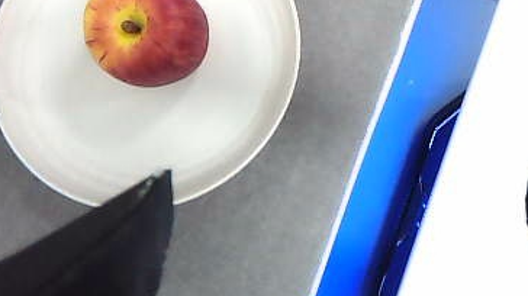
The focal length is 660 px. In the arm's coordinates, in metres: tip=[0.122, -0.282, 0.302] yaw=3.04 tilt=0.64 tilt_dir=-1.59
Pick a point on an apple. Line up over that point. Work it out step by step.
Apple: at (145, 26)
Where the gripper would land: (382, 229)
Gap right in the image ~ -0.134 m
Gap up in the image ~ 0.113 m
Image right, in the arm's axes = (cos(yaw), sin(yaw)) = (cos(3.04), sin(3.04)) = (-0.995, 0.101)
Image up, in the arm's axes = (-sin(yaw), cos(yaw)) = (-0.101, -0.995)
Move = gap right * image right + gap up * image up = -0.134 * (-0.995, 0.101) + 0.113 * (-0.101, -0.995) = (0.122, -0.126) m
New position = tip + move = (0.122, -0.282) + (0.122, -0.126) = (0.244, -0.408) m
Length of the move = sqrt(0.122**2 + (-0.126)**2) = 0.175 m
Lined up before the move (within 0.02 m)? 0.175 >= 0.02, so no
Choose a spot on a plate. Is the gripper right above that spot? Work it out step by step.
Plate: at (90, 134)
Where the gripper would land: (382, 229)
Gap right in the image ~ -0.187 m
Gap up in the image ~ 0.061 m
Image right, in the arm's axes = (cos(yaw), sin(yaw)) = (cos(3.04), sin(3.04)) = (-0.995, 0.101)
Image up, in the arm's axes = (-sin(yaw), cos(yaw)) = (-0.101, -0.995)
Move = gap right * image right + gap up * image up = -0.187 * (-0.995, 0.101) + 0.061 * (-0.101, -0.995) = (0.180, -0.080) m
New position = tip + move = (0.122, -0.282) + (0.180, -0.080) = (0.302, -0.362) m
Length of the move = sqrt(0.180**2 + (-0.080)**2) = 0.197 m
Lined up (within 0.02 m)? 0.197 >= 0.02, so no
